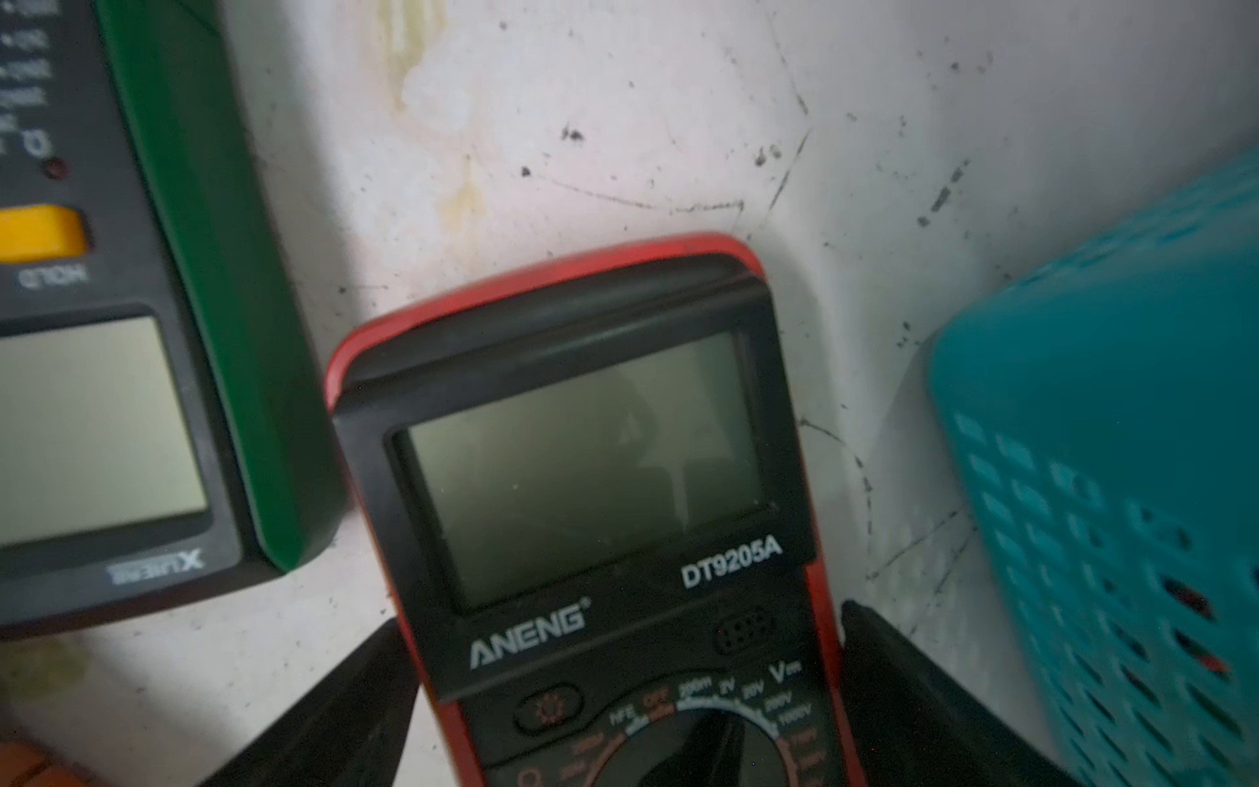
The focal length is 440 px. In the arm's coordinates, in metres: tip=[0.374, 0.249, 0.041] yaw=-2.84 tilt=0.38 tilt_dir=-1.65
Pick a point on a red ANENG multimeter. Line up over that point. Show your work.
Red ANENG multimeter: at (553, 629)
Where the gripper would land: (626, 638)
Error right in the picture ~ -0.015 m
Error up in the picture ~ 0.011 m
Picture right, in the arm's axes = (cos(yaw), sin(yaw)) = (cos(-2.84), sin(-2.84)) = (-0.955, -0.297)
Picture up, in the arm's axes = (-sin(yaw), cos(yaw)) = (0.297, -0.955)
Move = error right * picture right + error up * picture up = -0.015 * (-0.955, -0.297) + 0.011 * (0.297, -0.955) = (0.018, -0.006) m
Goal = tip + move = (0.374, 0.249) + (0.018, -0.006) = (0.392, 0.243) m
Distance to move = sqrt(0.018**2 + (-0.006)**2) = 0.019 m
Lined up before the move (within 0.02 m)? 0.019 < 0.02, so yes
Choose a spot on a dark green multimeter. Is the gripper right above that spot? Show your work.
Dark green multimeter: at (172, 493)
Where the gripper would land: (626, 638)
Error right in the picture ~ -0.086 m
Error up in the picture ~ 0.032 m
Picture right, in the arm's axes = (cos(yaw), sin(yaw)) = (cos(-2.84), sin(-2.84)) = (-0.955, -0.297)
Picture up, in the arm's axes = (-sin(yaw), cos(yaw)) = (0.297, -0.955)
Move = error right * picture right + error up * picture up = -0.086 * (-0.955, -0.297) + 0.032 * (0.297, -0.955) = (0.092, -0.005) m
Goal = tip + move = (0.374, 0.249) + (0.092, -0.005) = (0.466, 0.244) m
Distance to move = sqrt(0.092**2 + (-0.005)**2) = 0.092 m
Lined up (within 0.02 m)? 0.092 >= 0.02, so no
